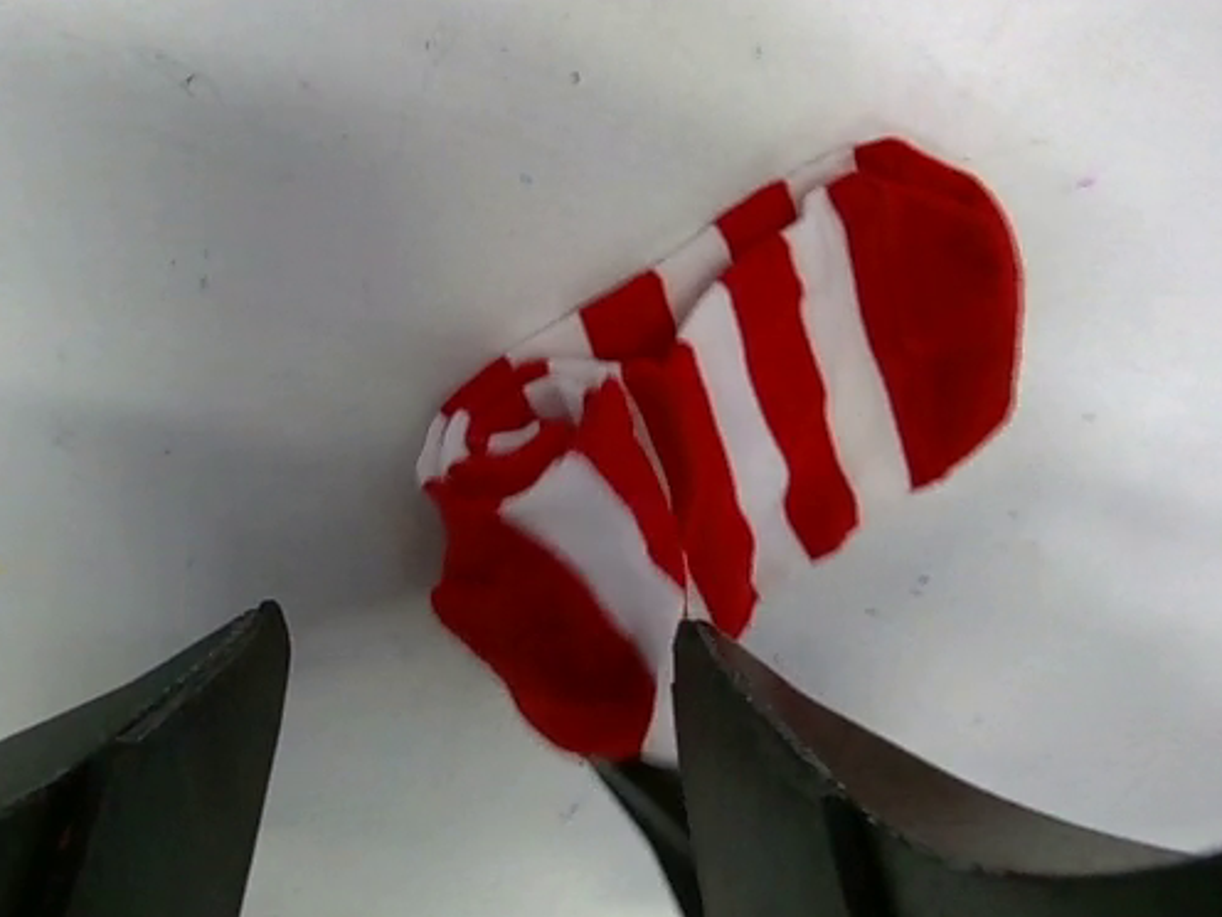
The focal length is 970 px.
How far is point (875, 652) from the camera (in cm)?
26.0
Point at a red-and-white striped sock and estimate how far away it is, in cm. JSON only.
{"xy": [693, 440], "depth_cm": 17.3}
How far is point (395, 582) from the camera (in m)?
0.18
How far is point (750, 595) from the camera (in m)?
0.21
